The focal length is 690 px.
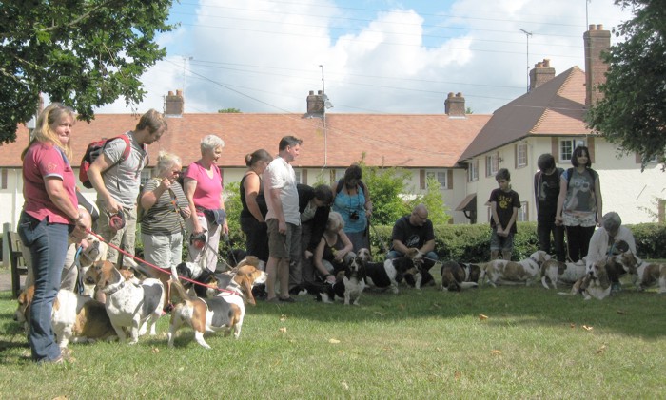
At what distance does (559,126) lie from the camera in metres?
35.4

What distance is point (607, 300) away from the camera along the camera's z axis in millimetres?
8961

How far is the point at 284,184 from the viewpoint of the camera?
339 inches

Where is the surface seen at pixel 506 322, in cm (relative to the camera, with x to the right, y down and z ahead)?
(184, 130, 727)

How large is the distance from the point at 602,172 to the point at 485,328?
32.0 m

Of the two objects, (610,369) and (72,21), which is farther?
(72,21)

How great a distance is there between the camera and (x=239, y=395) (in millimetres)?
4320

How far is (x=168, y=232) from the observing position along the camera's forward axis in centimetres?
735

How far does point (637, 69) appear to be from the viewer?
17.7 metres

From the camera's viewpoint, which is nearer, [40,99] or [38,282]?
[38,282]

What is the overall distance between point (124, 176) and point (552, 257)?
8.17 meters

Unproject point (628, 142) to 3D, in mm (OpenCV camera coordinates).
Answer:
(7969, -1566, 18500)

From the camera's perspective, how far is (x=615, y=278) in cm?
952

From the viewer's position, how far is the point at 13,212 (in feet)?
148

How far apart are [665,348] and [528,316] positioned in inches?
77.1

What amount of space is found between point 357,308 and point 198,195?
241 centimetres

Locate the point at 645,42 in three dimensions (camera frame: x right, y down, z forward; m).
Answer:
(7.87, -3.98, 17.27)

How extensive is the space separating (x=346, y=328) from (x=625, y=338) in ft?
8.57

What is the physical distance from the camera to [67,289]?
6266 mm

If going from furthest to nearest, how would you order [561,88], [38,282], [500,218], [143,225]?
[561,88] > [500,218] > [143,225] > [38,282]

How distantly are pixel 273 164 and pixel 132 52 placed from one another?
12.6 metres

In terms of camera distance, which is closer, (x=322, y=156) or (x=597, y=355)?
(x=597, y=355)

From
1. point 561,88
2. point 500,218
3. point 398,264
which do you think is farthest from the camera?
point 561,88
